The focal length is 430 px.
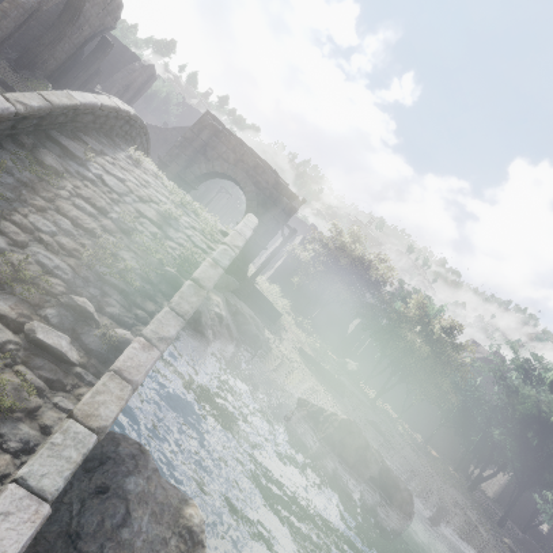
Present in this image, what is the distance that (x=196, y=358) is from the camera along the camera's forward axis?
1496cm

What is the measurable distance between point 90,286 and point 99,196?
2053 millimetres

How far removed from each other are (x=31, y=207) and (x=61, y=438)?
3856mm

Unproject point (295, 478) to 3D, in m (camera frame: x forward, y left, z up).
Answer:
(15.31, -0.76, -6.70)

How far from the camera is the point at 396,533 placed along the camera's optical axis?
16.6m

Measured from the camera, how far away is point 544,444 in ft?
99.8

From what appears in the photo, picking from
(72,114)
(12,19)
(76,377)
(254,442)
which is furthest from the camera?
(12,19)

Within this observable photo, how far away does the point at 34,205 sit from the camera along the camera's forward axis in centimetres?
649

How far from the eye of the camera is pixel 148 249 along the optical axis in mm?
7342

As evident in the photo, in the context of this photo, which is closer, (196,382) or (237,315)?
(196,382)

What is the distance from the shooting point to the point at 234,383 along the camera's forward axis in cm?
1759

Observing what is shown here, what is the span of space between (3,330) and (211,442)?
8626 mm

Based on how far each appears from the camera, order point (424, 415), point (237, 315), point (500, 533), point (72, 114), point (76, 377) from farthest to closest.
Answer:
point (424, 415) → point (500, 533) → point (237, 315) → point (72, 114) → point (76, 377)

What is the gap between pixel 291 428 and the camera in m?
17.3

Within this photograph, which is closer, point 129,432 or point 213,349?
point 129,432

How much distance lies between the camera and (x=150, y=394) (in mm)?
12146

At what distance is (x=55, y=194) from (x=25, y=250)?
1304mm

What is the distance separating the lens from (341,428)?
15967mm

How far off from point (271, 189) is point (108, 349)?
793 inches

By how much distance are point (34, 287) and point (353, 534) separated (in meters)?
14.2

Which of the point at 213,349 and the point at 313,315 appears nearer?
the point at 213,349

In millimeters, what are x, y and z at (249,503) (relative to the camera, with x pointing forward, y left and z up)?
(11253, 557, -5424)

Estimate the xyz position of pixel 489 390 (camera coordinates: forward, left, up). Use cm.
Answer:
(4782, -2426, -1271)
